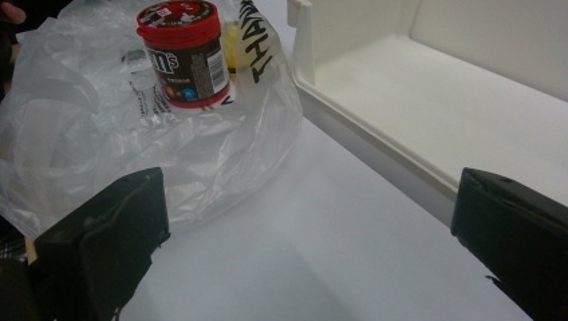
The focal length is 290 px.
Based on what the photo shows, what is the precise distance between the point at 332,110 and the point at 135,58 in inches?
9.38

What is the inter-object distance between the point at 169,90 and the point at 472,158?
0.25 metres

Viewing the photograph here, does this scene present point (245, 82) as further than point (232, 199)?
Yes

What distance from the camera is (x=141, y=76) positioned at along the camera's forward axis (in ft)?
0.95

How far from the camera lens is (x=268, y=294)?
15.7 centimetres

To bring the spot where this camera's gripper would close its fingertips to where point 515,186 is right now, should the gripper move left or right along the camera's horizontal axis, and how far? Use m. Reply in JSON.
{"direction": "right", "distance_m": 0.050}

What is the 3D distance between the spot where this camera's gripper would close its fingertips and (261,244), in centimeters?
8.1

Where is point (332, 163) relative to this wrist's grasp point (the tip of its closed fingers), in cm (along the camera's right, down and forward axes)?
(2.8, -0.4, 10.7)

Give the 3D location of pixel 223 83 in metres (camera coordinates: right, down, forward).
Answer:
(-0.056, -0.071, 0.269)

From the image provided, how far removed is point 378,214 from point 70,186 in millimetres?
185

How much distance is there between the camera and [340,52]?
317 millimetres

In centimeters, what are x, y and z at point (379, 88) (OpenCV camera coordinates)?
(9.4, -6.9, 28.3)

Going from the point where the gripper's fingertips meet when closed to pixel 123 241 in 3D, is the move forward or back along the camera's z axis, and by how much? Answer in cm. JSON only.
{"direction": "back", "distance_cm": 4.6}

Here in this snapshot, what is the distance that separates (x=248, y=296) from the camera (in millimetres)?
156

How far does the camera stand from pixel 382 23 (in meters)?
0.33

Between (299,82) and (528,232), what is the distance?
20.7cm

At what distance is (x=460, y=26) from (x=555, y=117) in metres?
0.13

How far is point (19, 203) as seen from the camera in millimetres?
140

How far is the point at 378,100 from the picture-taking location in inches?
10.63

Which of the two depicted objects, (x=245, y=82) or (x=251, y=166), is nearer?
(x=251, y=166)

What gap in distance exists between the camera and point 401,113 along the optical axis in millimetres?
257

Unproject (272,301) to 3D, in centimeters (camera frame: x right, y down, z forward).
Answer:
(-0.6, 7.5, 15.4)

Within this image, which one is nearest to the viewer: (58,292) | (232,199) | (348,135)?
(58,292)

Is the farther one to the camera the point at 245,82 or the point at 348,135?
the point at 245,82

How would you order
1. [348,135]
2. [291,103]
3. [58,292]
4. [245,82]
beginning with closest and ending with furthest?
[58,292] → [291,103] → [348,135] → [245,82]

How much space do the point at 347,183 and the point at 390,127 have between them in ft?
0.24

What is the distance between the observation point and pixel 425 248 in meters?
0.17
